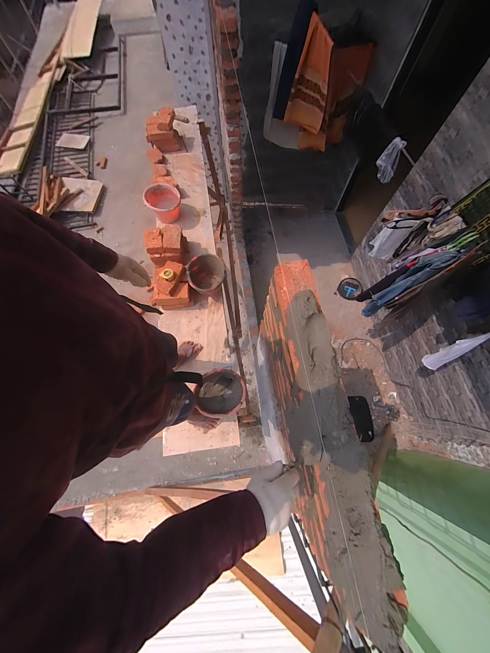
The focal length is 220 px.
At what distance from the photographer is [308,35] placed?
4.665 feet

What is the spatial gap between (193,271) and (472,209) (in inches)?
67.78

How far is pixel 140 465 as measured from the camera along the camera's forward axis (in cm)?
221.1

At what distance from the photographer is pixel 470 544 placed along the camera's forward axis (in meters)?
0.896

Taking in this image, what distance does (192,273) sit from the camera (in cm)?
141.4

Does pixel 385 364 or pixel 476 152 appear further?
pixel 385 364

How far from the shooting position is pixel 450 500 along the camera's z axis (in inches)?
44.71

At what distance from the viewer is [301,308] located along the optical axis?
57.7 cm

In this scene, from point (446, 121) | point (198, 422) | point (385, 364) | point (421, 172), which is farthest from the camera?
point (385, 364)

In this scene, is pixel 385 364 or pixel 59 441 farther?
pixel 385 364

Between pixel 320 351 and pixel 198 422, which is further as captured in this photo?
pixel 198 422

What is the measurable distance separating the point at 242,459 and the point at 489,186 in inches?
105.16

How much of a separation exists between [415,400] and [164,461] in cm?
249.9

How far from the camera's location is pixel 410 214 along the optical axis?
1.276 metres

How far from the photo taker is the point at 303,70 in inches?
61.89

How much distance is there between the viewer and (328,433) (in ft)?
1.572

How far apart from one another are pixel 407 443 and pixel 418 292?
1.531m

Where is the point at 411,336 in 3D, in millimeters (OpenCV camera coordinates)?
(1532, 94, 2024)

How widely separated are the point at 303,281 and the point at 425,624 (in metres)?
1.938

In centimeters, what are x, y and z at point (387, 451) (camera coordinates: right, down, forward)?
(127.6, 111.6, 197.7)

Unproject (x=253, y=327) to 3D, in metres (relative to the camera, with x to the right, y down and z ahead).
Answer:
(0.093, 0.005, 2.396)

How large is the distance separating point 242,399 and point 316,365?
646mm

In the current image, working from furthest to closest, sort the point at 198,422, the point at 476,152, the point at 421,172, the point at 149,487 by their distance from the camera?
the point at 149,487 > the point at 421,172 > the point at 476,152 > the point at 198,422
